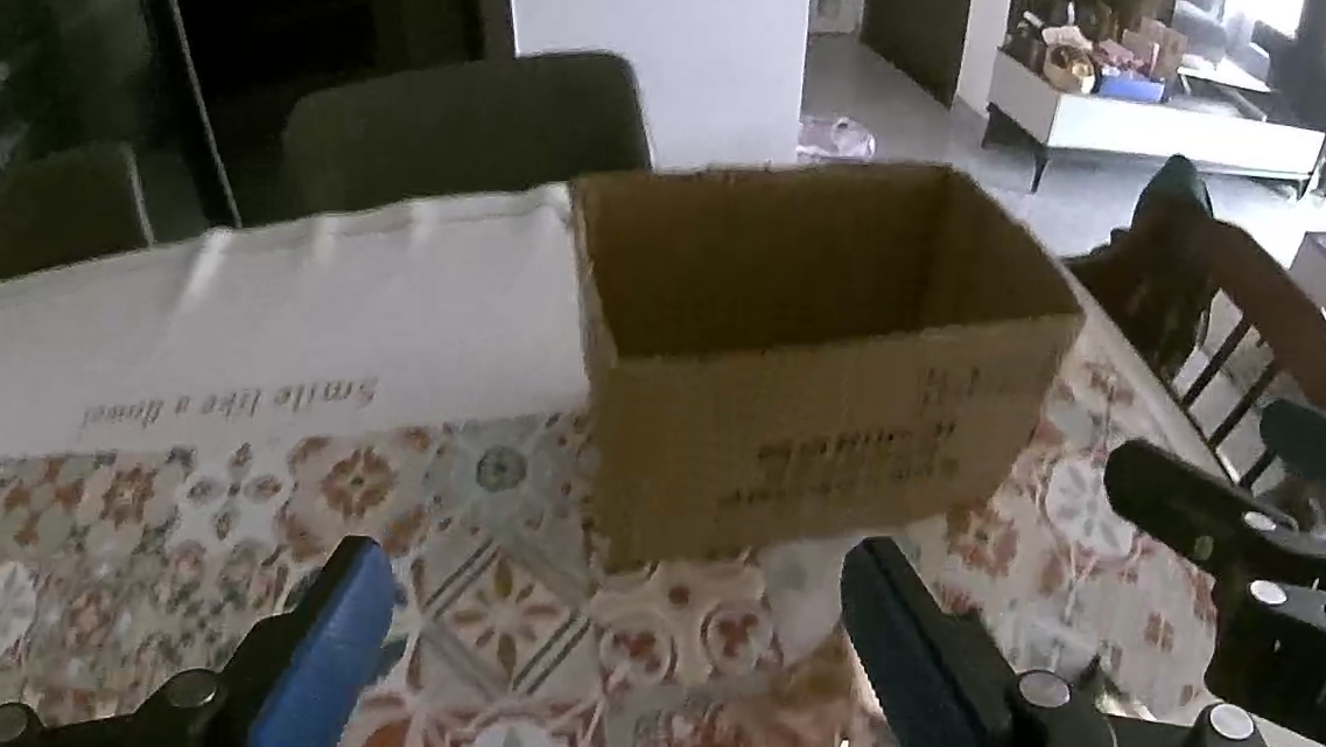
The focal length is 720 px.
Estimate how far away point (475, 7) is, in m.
1.244
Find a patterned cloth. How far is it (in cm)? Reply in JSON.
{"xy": [544, 731], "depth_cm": 30.5}
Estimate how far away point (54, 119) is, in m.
1.264
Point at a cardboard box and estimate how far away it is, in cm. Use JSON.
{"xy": [771, 404], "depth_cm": 29.0}
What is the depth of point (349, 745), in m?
0.295
